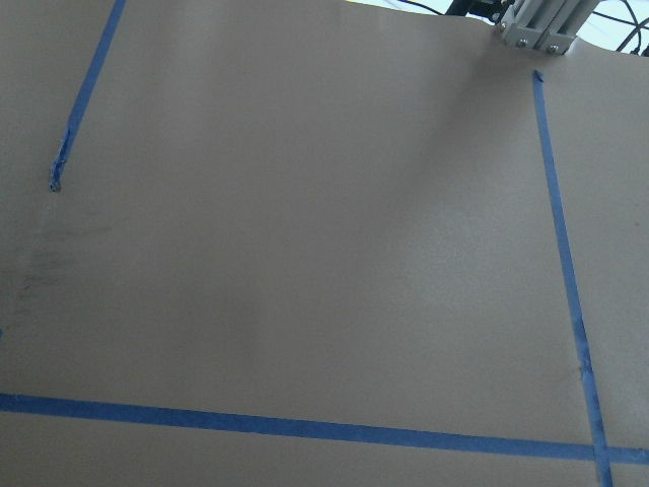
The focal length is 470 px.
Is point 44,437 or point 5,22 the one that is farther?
point 5,22

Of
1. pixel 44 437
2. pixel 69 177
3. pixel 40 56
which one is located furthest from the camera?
pixel 40 56

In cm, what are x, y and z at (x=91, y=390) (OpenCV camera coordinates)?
(-14.2, 8.8, 28.7)

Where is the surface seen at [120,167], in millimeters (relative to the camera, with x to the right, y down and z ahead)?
(-154, -59, 354)

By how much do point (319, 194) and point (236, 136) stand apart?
84mm

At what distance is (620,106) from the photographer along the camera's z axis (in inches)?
18.17

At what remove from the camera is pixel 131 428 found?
0.28 meters

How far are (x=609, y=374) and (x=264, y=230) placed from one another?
26.9cm

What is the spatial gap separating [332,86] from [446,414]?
28.4 centimetres

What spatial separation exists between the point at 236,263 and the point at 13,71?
0.25 meters

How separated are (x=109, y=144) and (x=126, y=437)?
214 mm

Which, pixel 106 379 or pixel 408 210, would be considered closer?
pixel 106 379

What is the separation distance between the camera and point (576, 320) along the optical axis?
0.35 m

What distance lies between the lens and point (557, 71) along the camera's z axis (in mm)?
469

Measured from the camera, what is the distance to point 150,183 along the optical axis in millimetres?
353

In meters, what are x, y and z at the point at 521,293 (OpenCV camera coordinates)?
(0.148, 0.036, 0.354)

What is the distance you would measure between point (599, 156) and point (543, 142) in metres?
0.06

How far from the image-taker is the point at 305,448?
0.944 ft

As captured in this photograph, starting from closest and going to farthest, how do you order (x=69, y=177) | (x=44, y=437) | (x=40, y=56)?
(x=44, y=437) → (x=69, y=177) → (x=40, y=56)

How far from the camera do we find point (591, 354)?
339mm

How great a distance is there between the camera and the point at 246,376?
302 millimetres

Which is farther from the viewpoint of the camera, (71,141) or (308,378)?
(71,141)

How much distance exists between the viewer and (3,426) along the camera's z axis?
10.70 inches
